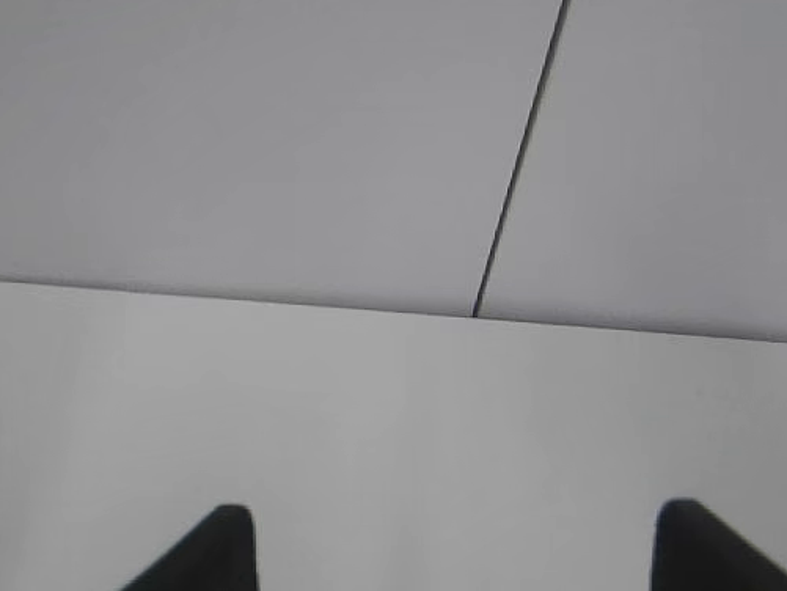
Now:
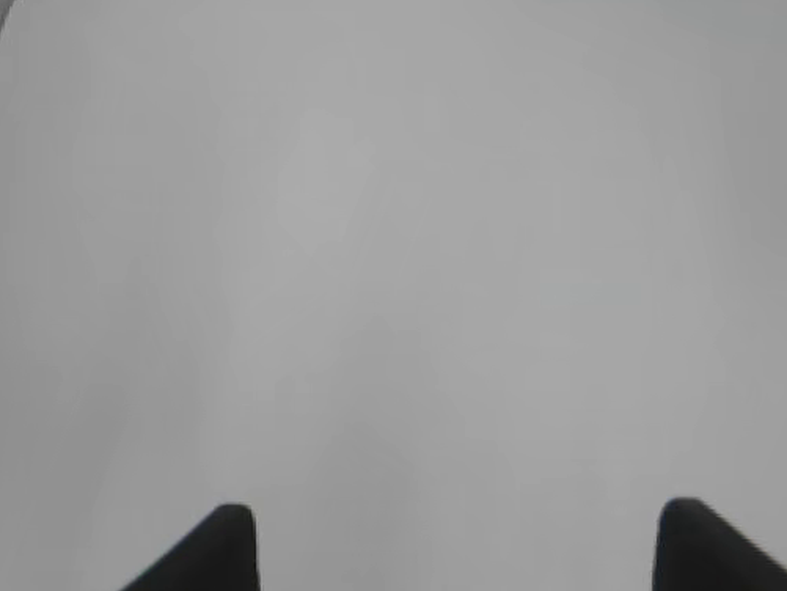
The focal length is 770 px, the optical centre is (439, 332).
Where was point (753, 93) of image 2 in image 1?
[548, 450]
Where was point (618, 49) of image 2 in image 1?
[416, 396]
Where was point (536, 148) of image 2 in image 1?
[331, 503]
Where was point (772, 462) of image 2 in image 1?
out of view
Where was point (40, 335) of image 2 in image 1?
out of view
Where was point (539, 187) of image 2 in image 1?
[334, 551]
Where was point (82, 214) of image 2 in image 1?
out of view
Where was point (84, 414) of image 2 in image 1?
out of view
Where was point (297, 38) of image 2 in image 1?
[60, 363]
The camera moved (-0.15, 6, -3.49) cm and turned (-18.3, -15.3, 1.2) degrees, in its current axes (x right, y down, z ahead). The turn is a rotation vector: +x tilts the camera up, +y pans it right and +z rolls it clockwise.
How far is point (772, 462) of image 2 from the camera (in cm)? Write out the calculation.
In image 1: out of view, so can't triangulate
Depth ≈ 34.7 cm
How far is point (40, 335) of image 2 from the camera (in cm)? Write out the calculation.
In image 1: out of view, so can't triangulate
Depth ≈ 41.0 cm
